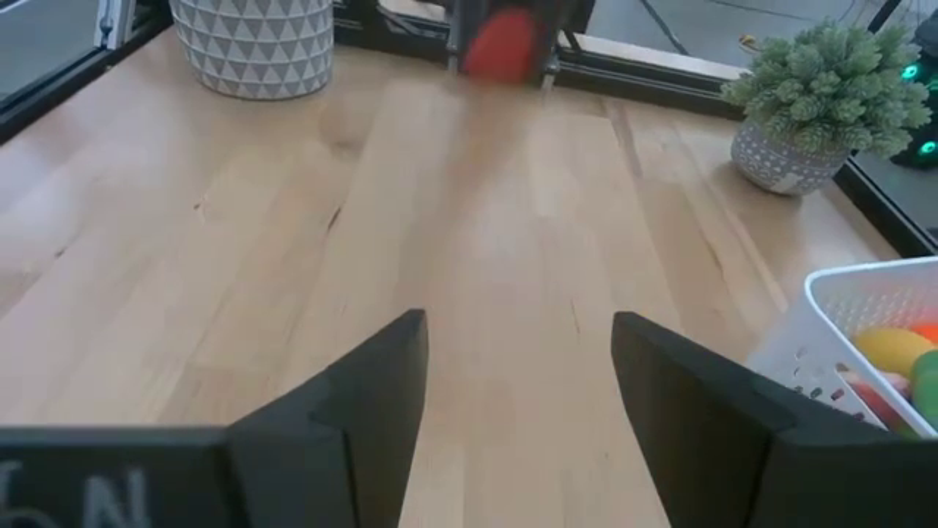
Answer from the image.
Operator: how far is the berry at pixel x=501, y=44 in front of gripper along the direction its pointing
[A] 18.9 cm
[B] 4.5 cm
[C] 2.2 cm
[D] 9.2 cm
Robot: D
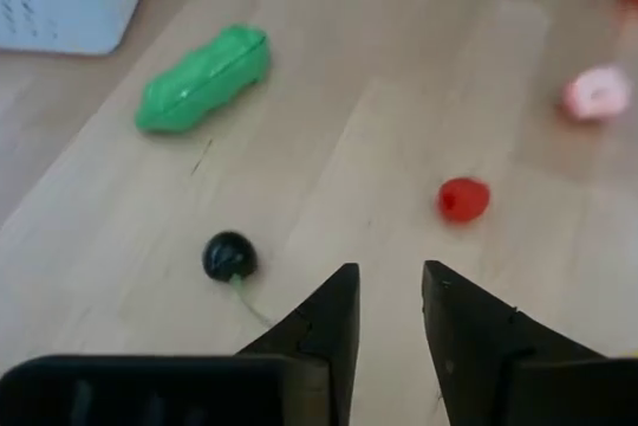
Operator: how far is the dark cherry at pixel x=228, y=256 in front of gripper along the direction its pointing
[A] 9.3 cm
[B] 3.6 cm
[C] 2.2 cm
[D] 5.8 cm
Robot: D
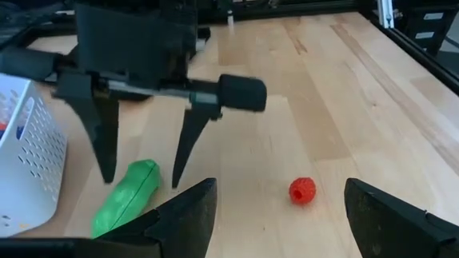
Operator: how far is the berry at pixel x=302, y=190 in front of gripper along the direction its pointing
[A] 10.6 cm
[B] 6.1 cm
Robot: A
